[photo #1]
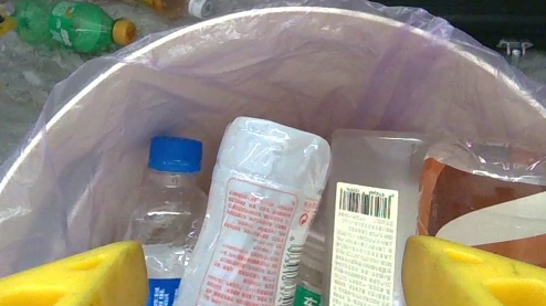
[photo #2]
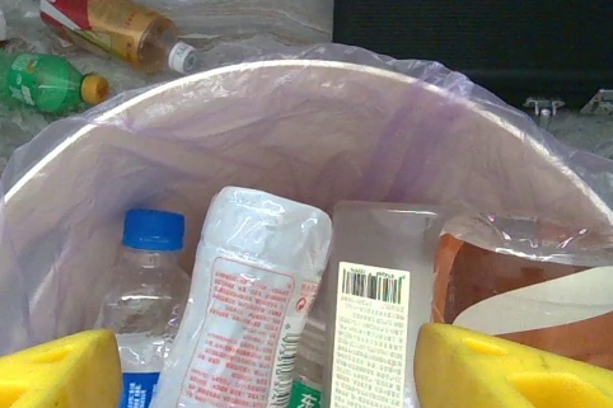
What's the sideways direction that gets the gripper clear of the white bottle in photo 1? right
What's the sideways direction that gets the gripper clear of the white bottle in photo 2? right
